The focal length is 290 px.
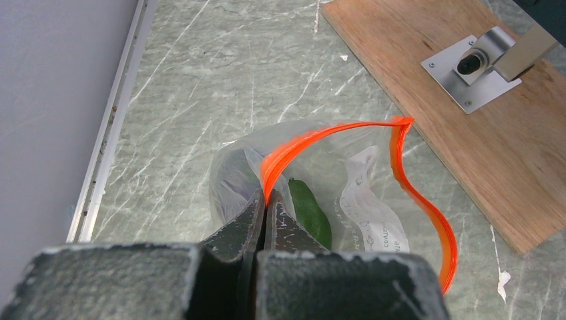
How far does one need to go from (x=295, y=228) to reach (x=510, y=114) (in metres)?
0.432

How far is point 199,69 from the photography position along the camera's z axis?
44.6cm

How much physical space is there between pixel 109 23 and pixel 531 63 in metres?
0.601

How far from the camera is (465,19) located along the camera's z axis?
1.451ft

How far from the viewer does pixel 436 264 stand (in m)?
0.339

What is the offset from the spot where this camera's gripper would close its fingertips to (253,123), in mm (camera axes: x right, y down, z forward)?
(-35, -72, 262)

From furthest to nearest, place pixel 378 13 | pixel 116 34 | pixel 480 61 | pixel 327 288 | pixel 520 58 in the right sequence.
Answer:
pixel 116 34 → pixel 378 13 → pixel 480 61 → pixel 520 58 → pixel 327 288

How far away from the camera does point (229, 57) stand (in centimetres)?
45.1

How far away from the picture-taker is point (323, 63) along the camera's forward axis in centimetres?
44.0

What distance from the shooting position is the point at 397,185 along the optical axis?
0.373 meters

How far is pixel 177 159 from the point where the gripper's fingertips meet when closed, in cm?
28.5

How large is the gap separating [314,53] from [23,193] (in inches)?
16.85

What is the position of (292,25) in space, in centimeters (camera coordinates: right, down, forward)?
(1.7, -22.3, 46.8)

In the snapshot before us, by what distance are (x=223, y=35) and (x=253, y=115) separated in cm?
15.6

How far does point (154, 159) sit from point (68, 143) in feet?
0.402

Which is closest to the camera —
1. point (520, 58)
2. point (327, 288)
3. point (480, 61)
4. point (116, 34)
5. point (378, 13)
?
point (327, 288)

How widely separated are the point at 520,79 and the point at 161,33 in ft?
1.799

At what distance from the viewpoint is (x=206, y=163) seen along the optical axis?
15.49 inches

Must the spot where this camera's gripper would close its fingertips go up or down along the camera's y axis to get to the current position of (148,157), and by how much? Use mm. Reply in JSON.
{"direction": "up", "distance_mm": 24}

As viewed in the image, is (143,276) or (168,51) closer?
(143,276)

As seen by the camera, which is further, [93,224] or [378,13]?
[378,13]

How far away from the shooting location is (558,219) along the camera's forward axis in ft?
1.110

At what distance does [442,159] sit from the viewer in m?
0.374

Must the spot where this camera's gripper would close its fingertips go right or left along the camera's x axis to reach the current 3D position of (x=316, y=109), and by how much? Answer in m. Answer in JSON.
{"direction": "right", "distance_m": 0.056}

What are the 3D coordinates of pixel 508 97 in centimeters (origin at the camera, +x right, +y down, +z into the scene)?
(31.3, -8.9, 39.4)

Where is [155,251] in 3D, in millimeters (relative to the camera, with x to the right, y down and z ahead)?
(-15, 11, 34)

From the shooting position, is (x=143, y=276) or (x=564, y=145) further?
(x=564, y=145)
